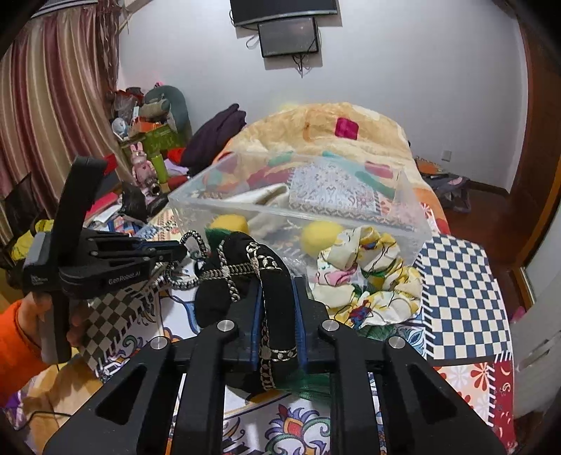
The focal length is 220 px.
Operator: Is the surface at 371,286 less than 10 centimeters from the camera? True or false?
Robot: False
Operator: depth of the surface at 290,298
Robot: Approximately 10.0 centimeters
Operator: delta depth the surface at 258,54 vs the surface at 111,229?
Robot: Approximately 49.8 centimeters
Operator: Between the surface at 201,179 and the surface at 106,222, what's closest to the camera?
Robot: The surface at 201,179
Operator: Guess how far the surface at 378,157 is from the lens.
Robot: Approximately 61.7 centimeters
